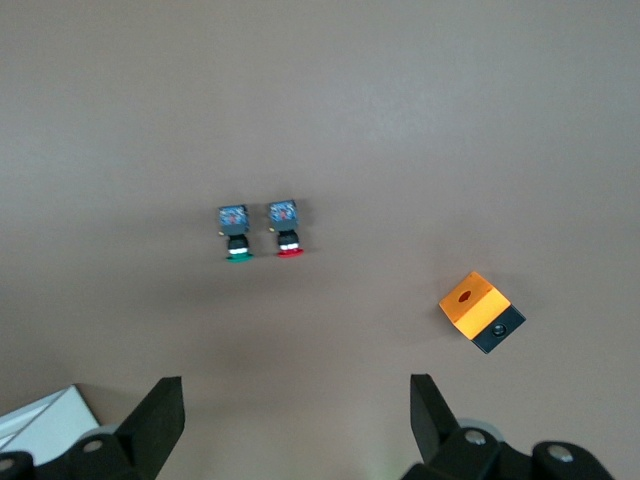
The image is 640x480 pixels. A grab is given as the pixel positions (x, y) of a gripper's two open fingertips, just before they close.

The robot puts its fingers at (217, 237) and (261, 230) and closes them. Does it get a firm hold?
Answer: Yes

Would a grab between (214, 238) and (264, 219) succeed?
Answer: Yes

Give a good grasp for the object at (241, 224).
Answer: [[219, 233], [258, 229]]

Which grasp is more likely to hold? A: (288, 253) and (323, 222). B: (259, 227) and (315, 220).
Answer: B

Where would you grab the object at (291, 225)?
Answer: [[269, 230], [307, 223]]

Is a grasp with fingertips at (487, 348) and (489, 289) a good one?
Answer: No

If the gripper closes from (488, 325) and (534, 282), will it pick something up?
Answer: No

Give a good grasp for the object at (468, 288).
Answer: [[463, 337], [504, 289]]

